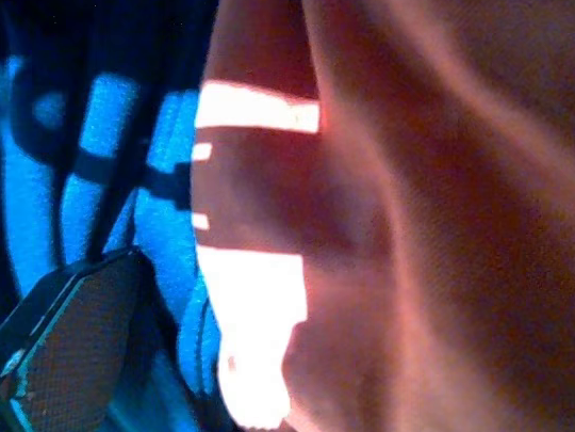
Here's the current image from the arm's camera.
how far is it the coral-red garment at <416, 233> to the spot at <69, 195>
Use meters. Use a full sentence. The distance from the coral-red garment at <416, 233> to the spot at <69, 195> is 0.077 metres.
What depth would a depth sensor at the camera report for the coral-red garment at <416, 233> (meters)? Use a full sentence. The scene depth at the coral-red garment at <416, 233> is 0.079 metres.
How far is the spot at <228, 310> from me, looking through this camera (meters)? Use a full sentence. The spot at <228, 310> sits 0.089 metres from the camera.
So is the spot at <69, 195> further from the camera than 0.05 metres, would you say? Yes
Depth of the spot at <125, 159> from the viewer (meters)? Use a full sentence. The camera is separated from the spot at <125, 159> by 0.094 metres.
